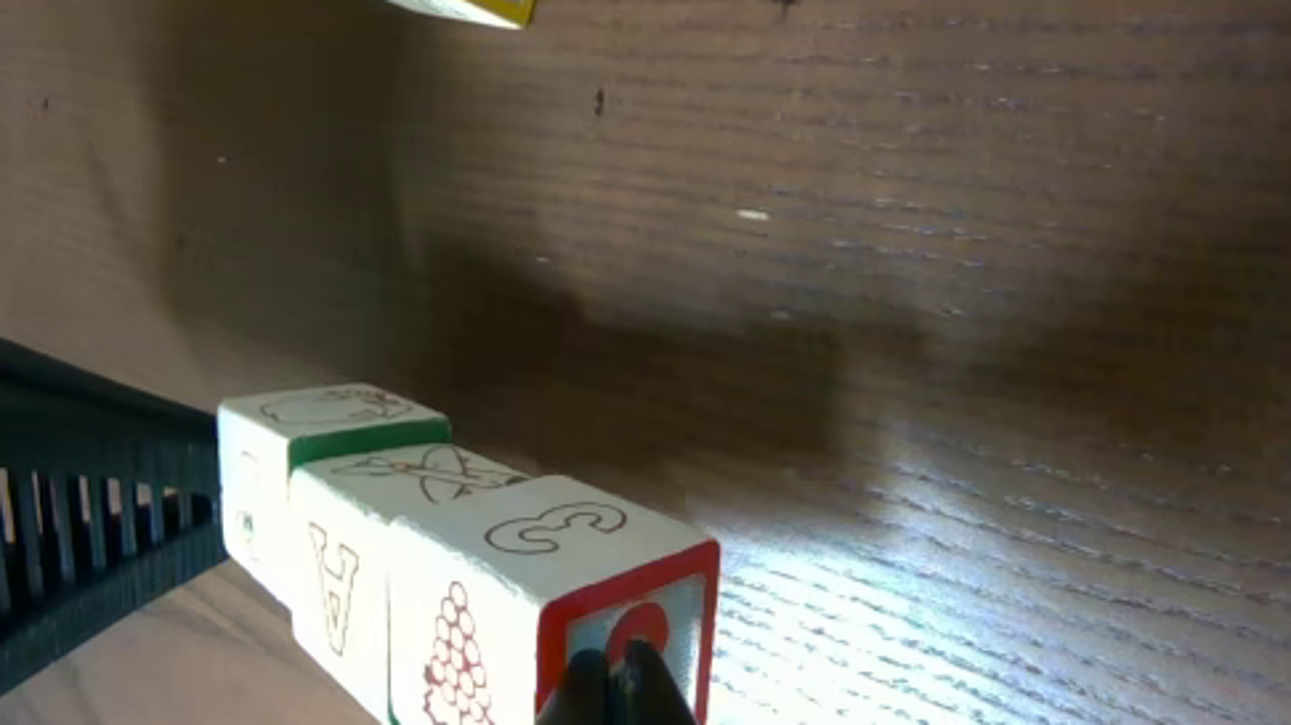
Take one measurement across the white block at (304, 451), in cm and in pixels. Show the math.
Real span ≈ 3.5 cm
Edges: (224, 533), (370, 386)
Apparent span = √((370 - 224)² + (533 - 386)²) = 207 px
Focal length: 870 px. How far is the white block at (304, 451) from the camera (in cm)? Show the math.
Depth = focal length × real span / apparent span = 870 × 3.5 / 207 = 14.7 cm
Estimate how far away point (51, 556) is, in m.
0.145
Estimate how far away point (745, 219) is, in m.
0.147
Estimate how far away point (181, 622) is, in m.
0.242
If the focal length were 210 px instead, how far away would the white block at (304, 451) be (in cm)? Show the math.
Depth = focal length × real span / apparent span = 210 × 3.5 / 207 = 3.6 cm
